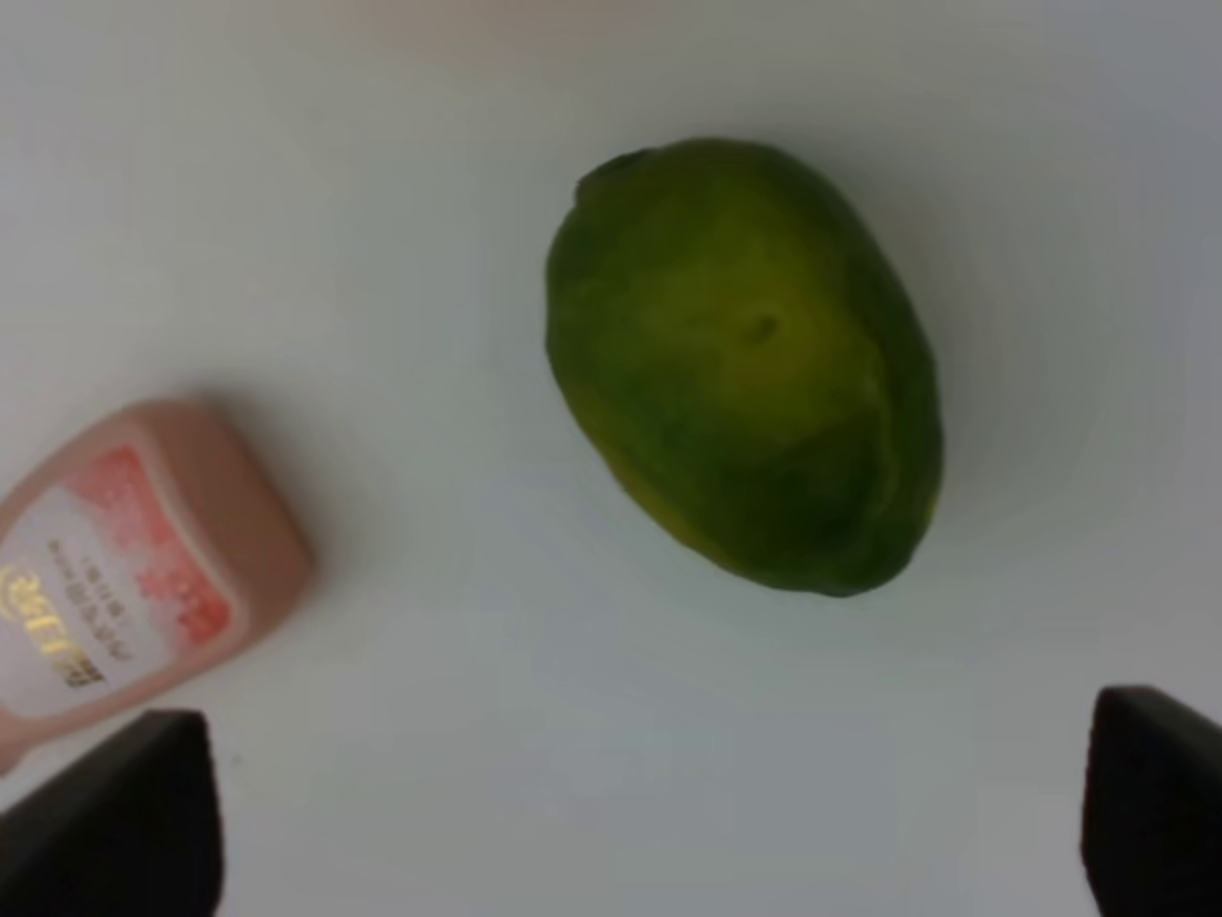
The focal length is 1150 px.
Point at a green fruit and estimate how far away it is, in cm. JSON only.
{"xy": [745, 365], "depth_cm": 18.4}
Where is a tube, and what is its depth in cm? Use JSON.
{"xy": [134, 575], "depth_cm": 23.2}
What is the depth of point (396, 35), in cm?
24.4
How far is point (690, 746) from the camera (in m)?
0.258
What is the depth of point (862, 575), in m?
0.198
